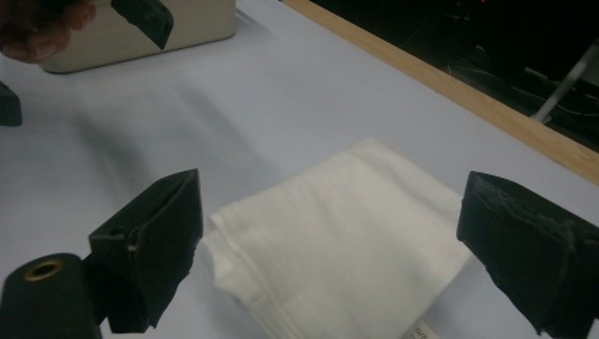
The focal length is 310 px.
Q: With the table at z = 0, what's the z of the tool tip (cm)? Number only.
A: 11.7
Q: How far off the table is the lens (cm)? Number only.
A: 20.2
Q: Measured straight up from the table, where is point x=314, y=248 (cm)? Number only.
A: 2.7
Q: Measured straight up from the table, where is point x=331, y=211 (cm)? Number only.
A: 2.8
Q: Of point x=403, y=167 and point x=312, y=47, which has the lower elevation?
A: point x=312, y=47
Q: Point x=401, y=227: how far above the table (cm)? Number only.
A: 3.0
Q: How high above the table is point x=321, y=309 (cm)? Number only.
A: 2.7
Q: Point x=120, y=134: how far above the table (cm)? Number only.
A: 0.0
